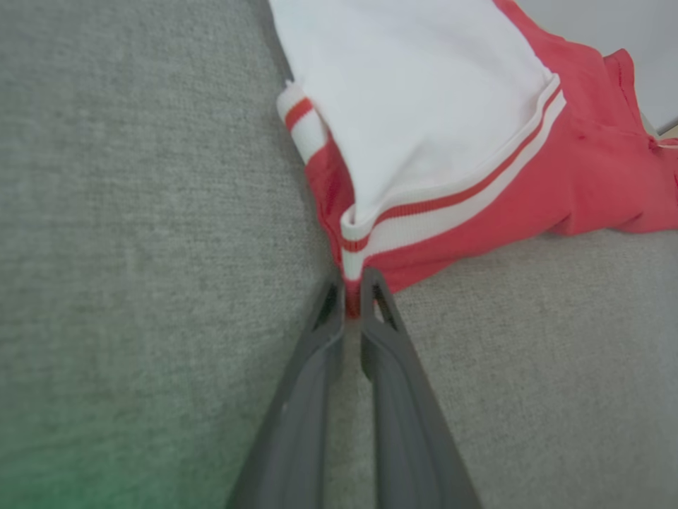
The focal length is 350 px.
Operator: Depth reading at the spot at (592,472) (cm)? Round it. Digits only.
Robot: 13
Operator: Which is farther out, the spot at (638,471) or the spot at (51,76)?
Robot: spot at (638,471)
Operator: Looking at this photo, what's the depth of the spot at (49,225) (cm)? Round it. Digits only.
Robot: 7
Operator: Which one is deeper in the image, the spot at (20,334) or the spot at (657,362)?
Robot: spot at (657,362)
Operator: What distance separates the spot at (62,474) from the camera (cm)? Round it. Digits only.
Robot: 6
